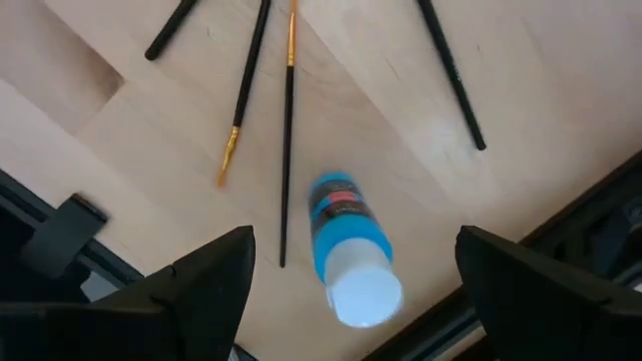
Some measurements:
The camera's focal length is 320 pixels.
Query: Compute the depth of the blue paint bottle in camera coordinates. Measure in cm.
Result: 13
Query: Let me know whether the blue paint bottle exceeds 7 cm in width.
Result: Nope
